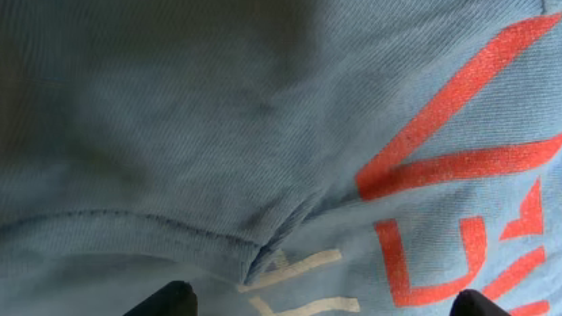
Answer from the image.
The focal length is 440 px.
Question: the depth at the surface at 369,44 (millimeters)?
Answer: Depth: 99 millimeters.

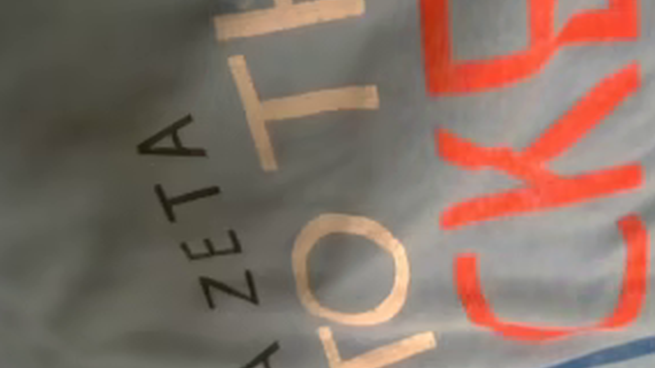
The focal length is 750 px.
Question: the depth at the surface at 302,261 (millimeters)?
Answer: Depth: 201 millimeters.

